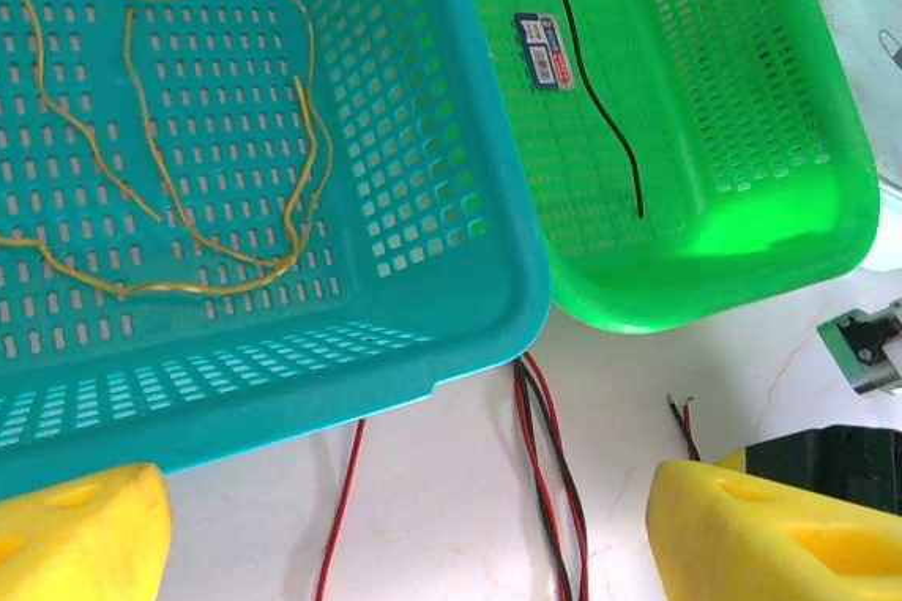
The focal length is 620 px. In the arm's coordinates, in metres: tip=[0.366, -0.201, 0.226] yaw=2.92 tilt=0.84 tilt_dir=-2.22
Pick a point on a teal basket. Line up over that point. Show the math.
Teal basket: pixel (208, 407)
Going straight down, the gripper lands at: (211, 468)
Offset right in the picture ≈ -0.017 m
Offset up in the picture ≈ 0.019 m
Picture right, in the arm's axes = (cos(yaw), sin(yaw)) = (cos(2.92), sin(2.92)) = (-0.976, 0.220)
Picture up, in the arm's axes = (-sin(yaw), cos(yaw)) = (-0.220, -0.976)
Move = offset right × picture right + offset up × picture up = -0.017 × (-0.976, 0.220) + 0.019 × (-0.220, -0.976) = (0.012, -0.022) m
New position = tip + move = (0.366, -0.201) + (0.012, -0.022) = (0.378, -0.223) m
Distance to move = √(0.012² + (-0.022)²) = 0.025 m
Lined up to begin with (within 0.02 m)? 0.025 ≥ 0.02, so no
